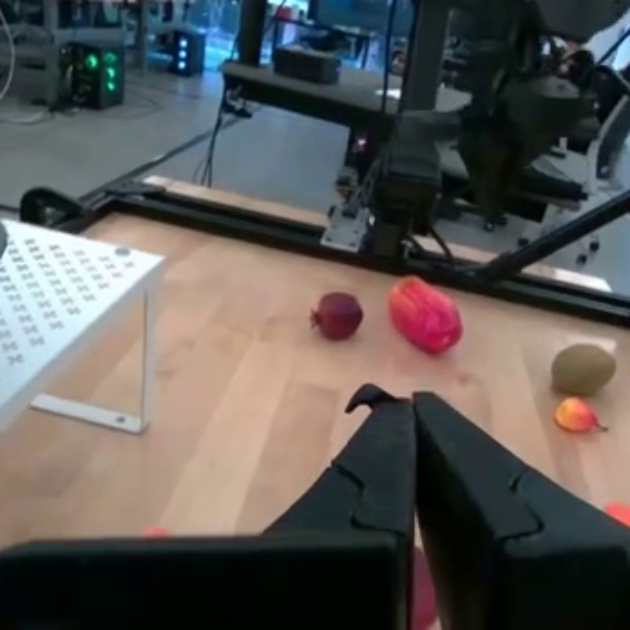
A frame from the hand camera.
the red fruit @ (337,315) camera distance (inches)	23.1
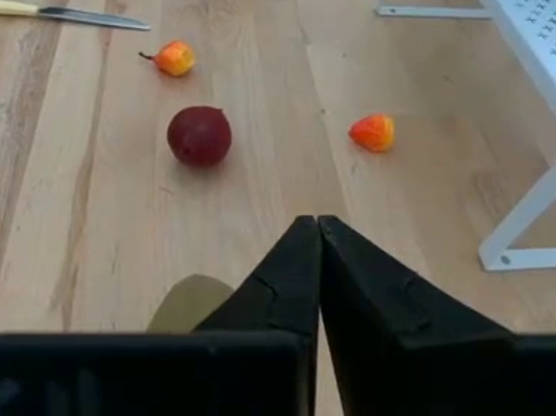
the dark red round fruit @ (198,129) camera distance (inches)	13.4
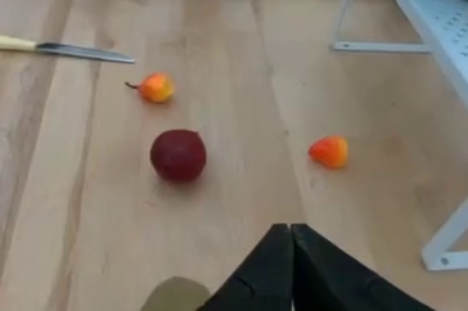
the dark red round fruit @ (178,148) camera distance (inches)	13.4
